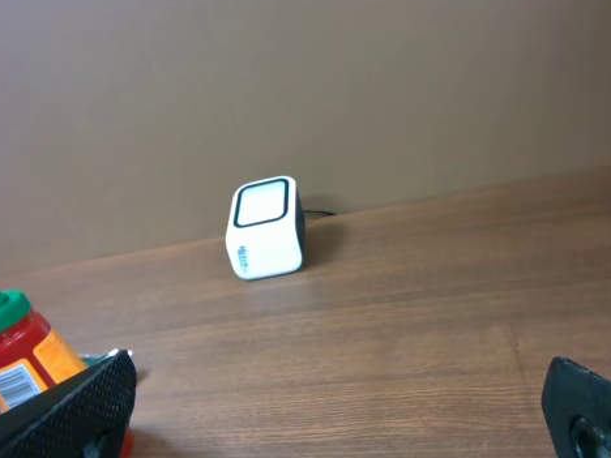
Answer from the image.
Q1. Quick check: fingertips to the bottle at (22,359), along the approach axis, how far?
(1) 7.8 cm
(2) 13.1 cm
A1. (2)

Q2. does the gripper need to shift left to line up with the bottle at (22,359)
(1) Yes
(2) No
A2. (1)

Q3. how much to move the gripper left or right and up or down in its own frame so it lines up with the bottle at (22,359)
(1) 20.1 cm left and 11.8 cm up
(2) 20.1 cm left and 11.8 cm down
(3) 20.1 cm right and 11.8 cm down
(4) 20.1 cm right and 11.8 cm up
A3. (2)

